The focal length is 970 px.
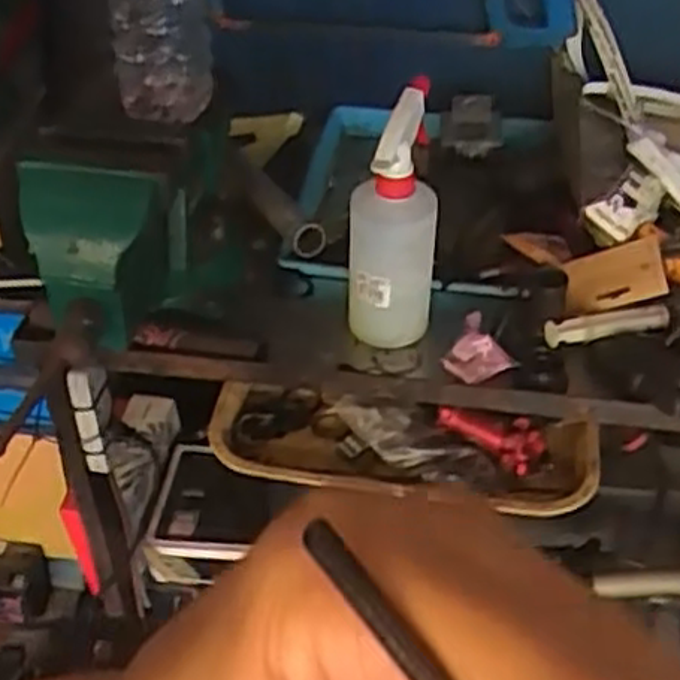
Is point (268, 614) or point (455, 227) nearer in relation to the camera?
point (268, 614)

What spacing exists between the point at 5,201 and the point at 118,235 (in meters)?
0.357

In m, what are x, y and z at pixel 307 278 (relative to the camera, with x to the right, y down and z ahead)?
(-0.032, -0.059, 0.936)

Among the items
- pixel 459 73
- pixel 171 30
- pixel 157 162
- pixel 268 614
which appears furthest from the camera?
pixel 459 73

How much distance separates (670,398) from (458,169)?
0.349 m

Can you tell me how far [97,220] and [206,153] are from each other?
22.1 centimetres

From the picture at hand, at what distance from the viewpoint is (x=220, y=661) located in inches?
5.68

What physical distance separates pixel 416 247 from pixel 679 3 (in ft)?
1.390

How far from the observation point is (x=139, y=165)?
731 mm

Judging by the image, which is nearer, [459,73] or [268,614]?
[268,614]

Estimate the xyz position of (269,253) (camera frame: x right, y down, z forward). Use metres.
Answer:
(-0.069, -0.085, 0.942)

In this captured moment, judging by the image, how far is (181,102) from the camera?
86.6 cm

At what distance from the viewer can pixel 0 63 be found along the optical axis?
1014 millimetres

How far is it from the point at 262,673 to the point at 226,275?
2.683 ft

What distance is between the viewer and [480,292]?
0.906 metres

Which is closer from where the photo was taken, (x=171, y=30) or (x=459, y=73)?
(x=171, y=30)

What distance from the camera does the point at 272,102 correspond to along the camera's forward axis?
112.7cm

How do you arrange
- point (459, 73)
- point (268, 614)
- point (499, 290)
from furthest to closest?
point (459, 73)
point (499, 290)
point (268, 614)

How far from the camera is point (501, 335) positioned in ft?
2.841

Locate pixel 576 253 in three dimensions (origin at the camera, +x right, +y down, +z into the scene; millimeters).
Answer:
(219, -81, 909)

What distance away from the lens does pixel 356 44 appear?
105.1cm

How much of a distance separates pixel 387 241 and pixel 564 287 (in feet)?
0.510

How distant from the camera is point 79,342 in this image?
0.737 metres
